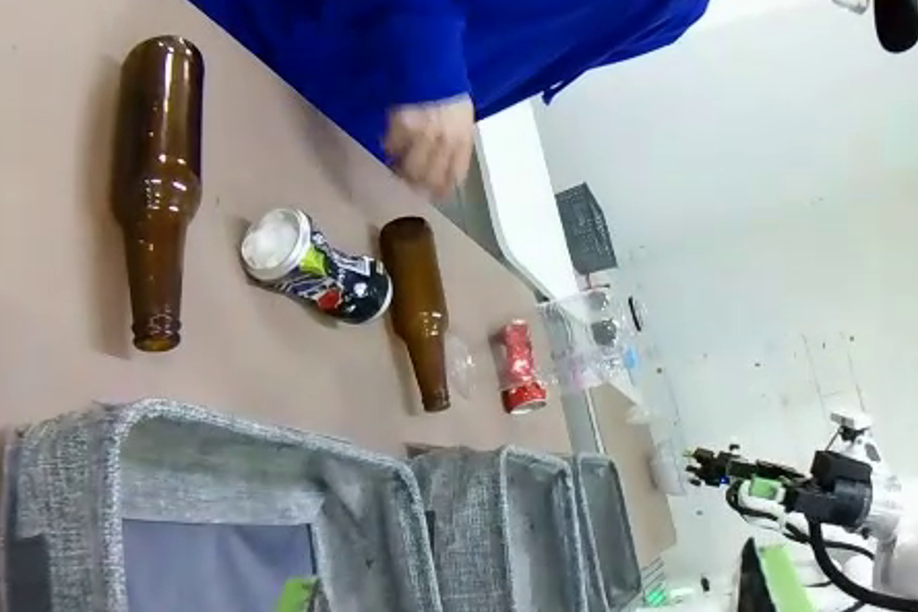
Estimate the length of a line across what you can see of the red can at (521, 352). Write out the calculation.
Actual size ≈ 12.9 cm
Endpoints: (519, 320), (526, 411)
Size in the image = √((526 - 519)² + (411 - 320)²) = 91 px
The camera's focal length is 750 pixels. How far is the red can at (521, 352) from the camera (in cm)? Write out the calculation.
Distance = focal length · actual size / size in the image = 750 · 12.9 / 91 = 106.3 cm
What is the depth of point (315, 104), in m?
0.694
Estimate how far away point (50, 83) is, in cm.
34.3
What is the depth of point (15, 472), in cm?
26.4
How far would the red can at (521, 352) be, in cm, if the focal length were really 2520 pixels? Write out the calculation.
Distance = focal length · actual size / size in the image = 2520 · 12.9 / 91 = 357.2 cm
